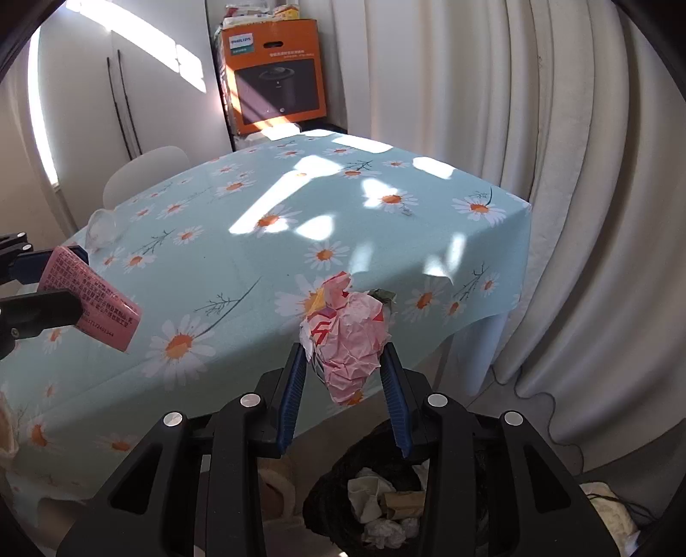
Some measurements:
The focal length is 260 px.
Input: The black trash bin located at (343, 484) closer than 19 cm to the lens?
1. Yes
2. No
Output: 2. No
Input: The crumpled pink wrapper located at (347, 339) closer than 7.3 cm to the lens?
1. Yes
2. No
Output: 2. No
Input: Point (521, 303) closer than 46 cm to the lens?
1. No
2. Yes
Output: 1. No
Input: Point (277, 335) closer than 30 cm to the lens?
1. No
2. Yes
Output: 2. Yes
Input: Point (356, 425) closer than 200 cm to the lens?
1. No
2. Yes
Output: 2. Yes
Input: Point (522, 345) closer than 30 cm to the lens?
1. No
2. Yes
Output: 1. No
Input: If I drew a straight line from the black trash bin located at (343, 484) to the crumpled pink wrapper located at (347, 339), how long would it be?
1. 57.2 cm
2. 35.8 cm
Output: 2. 35.8 cm
